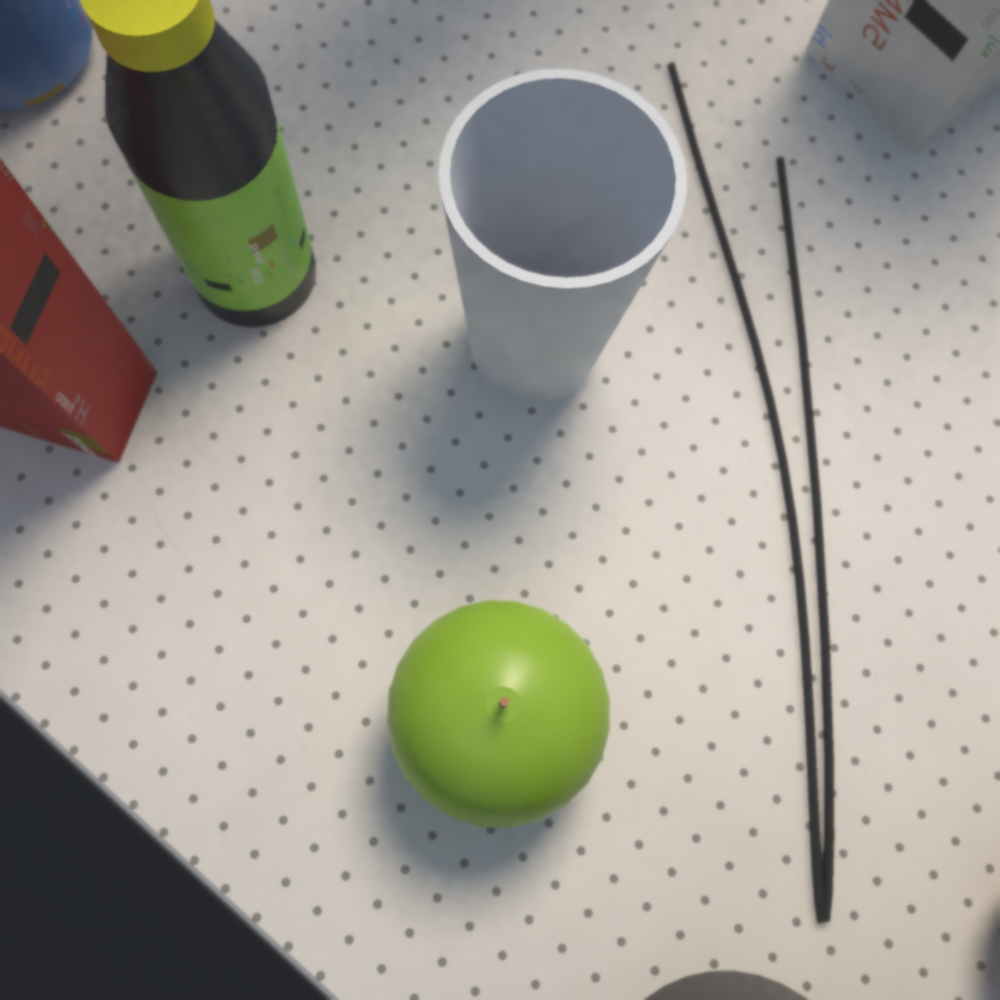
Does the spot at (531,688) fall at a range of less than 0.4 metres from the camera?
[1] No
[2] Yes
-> [2]
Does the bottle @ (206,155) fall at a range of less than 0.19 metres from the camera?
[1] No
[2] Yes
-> [1]
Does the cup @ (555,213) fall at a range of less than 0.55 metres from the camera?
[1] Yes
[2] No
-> [1]
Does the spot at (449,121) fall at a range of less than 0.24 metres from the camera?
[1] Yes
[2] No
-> [2]
